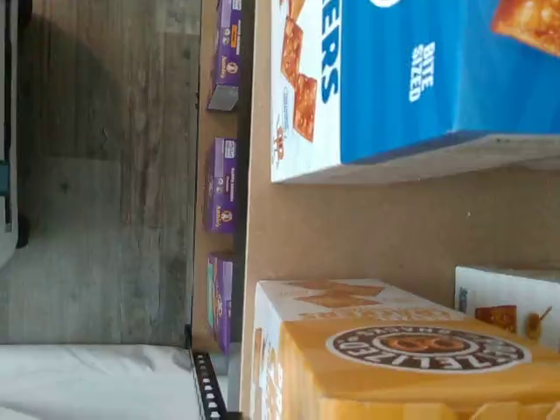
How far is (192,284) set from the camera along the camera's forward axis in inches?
40.46

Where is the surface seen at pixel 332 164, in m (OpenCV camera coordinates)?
(0.017, -0.021, 0.202)

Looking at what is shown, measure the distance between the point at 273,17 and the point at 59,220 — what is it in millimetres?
793

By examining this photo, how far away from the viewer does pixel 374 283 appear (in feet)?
1.010

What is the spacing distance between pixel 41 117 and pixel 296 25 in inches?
33.57

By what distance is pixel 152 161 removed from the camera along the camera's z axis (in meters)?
1.014

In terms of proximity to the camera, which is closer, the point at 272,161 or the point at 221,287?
the point at 272,161

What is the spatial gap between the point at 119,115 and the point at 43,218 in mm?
235

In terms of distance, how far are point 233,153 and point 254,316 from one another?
0.483 metres

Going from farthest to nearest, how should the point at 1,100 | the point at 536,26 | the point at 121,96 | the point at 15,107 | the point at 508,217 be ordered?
the point at 121,96 → the point at 15,107 → the point at 1,100 → the point at 508,217 → the point at 536,26

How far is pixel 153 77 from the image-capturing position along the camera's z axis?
101.5 cm

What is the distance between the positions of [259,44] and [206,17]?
72.0 cm

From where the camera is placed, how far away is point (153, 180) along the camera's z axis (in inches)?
39.92

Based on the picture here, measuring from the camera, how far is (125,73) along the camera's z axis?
3.290 ft

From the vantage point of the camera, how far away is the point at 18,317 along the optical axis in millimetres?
959

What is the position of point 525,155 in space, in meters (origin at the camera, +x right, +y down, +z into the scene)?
(0.073, -0.020, 0.163)

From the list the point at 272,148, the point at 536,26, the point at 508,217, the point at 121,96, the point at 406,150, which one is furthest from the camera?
the point at 121,96

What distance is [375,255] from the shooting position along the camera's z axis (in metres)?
0.334

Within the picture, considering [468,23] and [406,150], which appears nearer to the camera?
[468,23]

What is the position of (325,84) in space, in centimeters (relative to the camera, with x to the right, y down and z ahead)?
(1.5, -5.3, 20.7)

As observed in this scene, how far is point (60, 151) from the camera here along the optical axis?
97.5 centimetres

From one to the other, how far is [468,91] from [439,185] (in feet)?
0.783

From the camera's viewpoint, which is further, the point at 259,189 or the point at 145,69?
the point at 145,69
